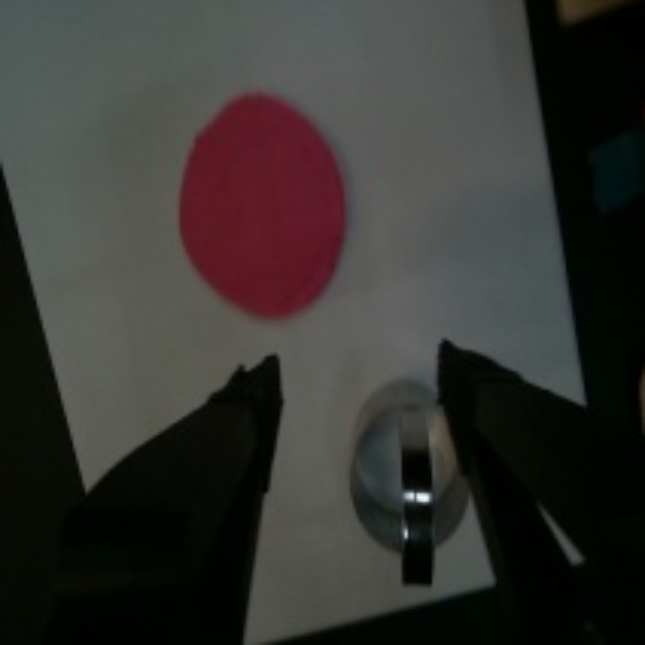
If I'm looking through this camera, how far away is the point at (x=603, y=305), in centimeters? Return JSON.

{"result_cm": 23.1}

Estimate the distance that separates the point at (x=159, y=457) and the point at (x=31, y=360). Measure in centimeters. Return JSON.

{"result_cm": 21.8}

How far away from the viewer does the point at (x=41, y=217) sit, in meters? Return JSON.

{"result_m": 0.253}

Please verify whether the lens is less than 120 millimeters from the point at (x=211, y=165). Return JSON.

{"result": false}

